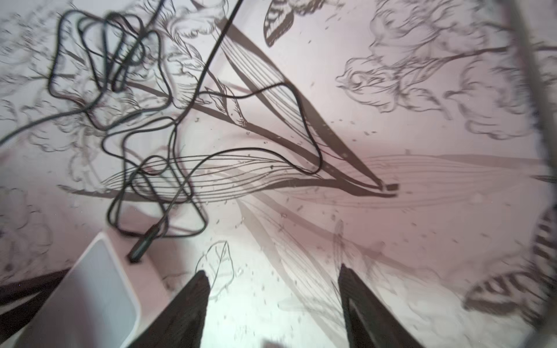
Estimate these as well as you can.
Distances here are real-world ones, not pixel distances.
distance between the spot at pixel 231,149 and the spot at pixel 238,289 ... 98 mm
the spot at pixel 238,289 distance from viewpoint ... 144 mm
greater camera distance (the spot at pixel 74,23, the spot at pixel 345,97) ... the spot at pixel 74,23
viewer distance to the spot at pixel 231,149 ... 155 mm
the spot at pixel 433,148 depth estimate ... 140 mm
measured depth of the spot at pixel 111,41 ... 177 mm
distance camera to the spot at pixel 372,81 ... 149 mm
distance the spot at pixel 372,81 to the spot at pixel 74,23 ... 272 mm
